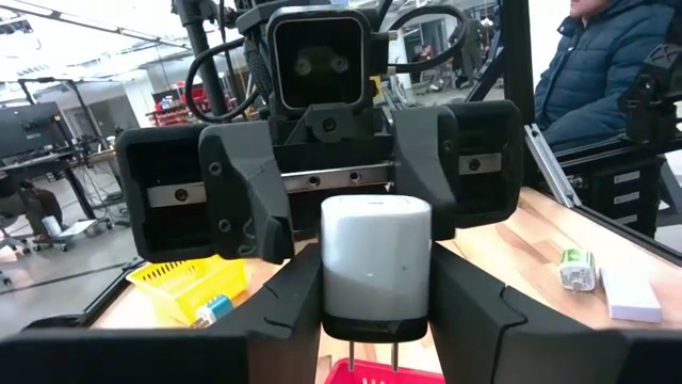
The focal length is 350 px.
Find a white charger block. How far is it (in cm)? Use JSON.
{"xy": [375, 224], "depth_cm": 8.3}
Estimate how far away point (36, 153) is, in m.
3.32
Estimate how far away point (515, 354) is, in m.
0.06
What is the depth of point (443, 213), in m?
0.10
